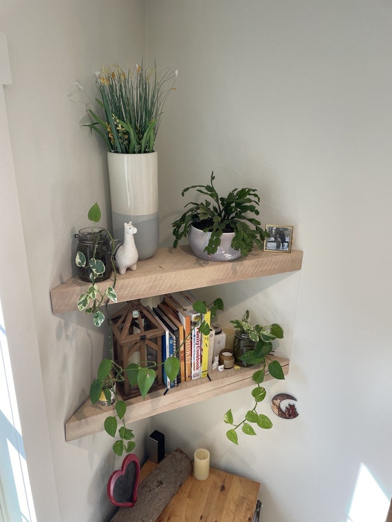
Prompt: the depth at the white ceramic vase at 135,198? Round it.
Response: Depth: 5 feet.

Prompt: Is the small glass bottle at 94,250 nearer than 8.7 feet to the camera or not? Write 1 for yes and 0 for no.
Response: 1

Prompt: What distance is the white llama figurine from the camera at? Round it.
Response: Close to 5 feet.

